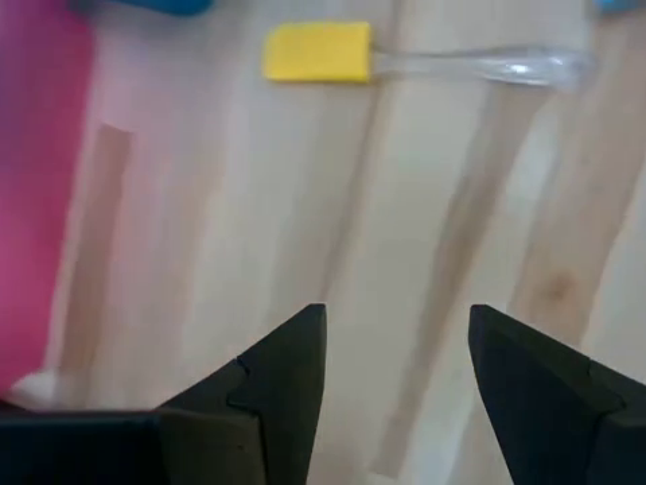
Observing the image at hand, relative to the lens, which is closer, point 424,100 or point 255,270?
point 424,100

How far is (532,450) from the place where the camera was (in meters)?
0.073

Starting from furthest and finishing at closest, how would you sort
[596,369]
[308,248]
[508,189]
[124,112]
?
[124,112], [308,248], [508,189], [596,369]

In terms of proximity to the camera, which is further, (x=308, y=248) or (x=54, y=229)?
(x=54, y=229)

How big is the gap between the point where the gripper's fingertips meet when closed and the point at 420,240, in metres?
0.138

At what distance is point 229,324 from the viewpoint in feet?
0.898

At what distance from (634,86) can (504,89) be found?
6.4 centimetres

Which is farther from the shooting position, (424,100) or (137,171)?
(137,171)

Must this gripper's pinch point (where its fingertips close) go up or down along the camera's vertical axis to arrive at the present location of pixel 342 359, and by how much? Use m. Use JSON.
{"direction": "down", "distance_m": 0.049}

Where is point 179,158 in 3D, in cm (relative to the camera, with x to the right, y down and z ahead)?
(-8.6, -5.1, 27.2)

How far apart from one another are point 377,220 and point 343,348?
0.078 m

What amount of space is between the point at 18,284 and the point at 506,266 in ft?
0.930

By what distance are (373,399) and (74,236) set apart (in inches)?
8.54

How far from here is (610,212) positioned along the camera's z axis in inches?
8.41

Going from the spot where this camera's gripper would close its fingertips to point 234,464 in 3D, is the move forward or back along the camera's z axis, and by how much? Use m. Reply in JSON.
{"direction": "back", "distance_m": 0.057}

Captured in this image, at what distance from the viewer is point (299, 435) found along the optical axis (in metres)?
0.080

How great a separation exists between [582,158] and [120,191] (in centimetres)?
26.9

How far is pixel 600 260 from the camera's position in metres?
0.217

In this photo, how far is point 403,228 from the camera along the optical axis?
242 mm

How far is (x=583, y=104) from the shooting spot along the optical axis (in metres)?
0.212

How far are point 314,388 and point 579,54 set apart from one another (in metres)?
0.219

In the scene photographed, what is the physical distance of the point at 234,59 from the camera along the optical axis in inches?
10.13

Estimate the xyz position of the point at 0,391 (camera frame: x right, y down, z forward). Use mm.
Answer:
(-199, 93, 285)

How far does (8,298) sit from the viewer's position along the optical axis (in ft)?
0.882

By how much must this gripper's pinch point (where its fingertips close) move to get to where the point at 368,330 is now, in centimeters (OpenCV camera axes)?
(0.7, 3.1, 14.4)

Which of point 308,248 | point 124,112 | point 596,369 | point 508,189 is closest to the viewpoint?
point 596,369

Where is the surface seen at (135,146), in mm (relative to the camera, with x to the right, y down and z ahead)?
(-115, -59, 278)
